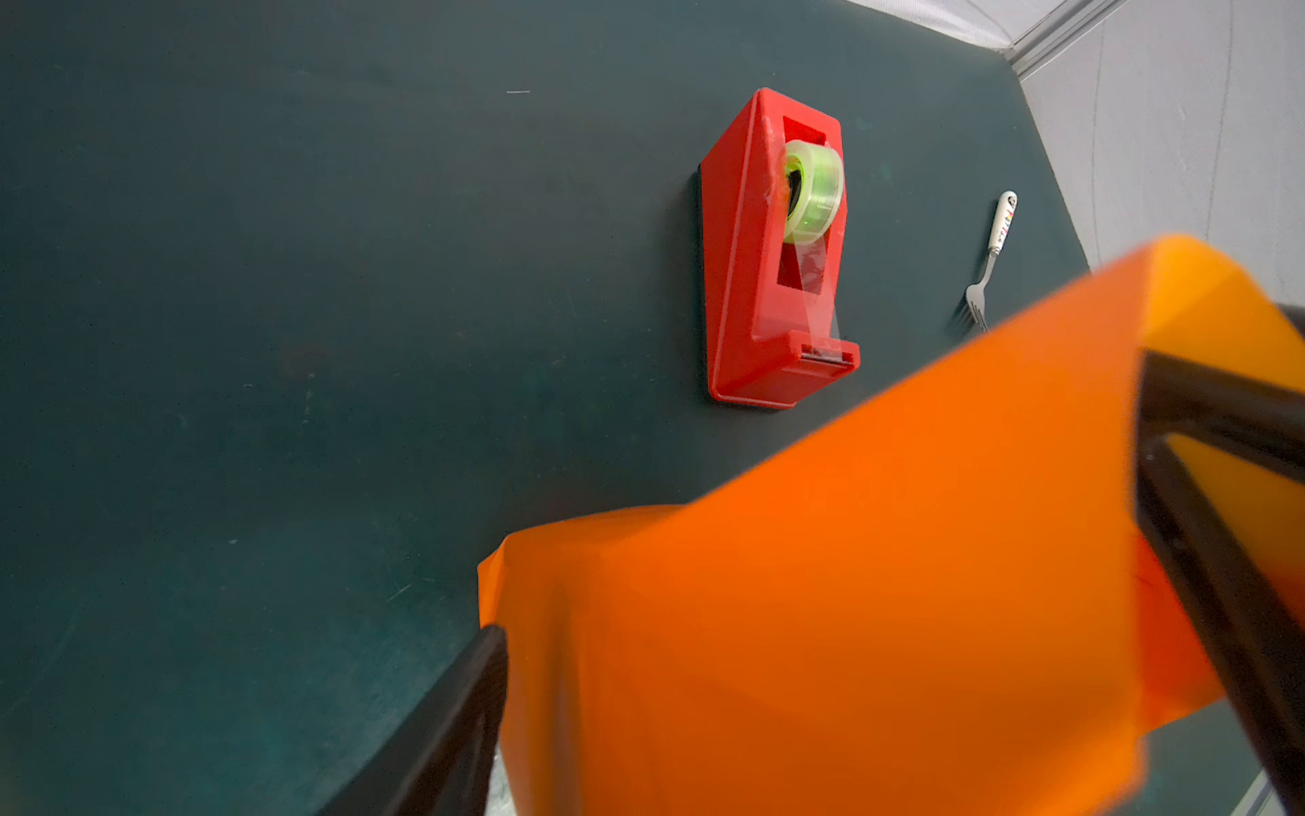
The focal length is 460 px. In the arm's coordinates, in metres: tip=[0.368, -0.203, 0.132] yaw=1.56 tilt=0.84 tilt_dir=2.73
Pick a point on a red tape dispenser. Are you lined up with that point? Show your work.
Red tape dispenser: at (772, 168)
Spot straight below the gripper: (528, 597)
Gap right in the picture ≈ 0.096 m
Gap up in the picture ≈ 0.192 m
Picture right, in the arm's axes = (cos(yaw), sin(yaw)) = (cos(1.56), sin(1.56)) = (0.011, 1.000)
Picture up, in the arm's axes = (-sin(yaw), cos(yaw)) = (-1.000, 0.011)
Move = gap right × picture right + gap up × picture up = 0.096 × (0.011, 1.000) + 0.192 × (-1.000, 0.011) = (-0.191, 0.098) m
Target = tip + move = (0.368, -0.203) + (-0.191, 0.098) = (0.177, -0.105) m
Distance to move = √((-0.191)² + 0.098²) = 0.215 m
Lined up (within 0.02 m)? 0.215 ≥ 0.02, so no
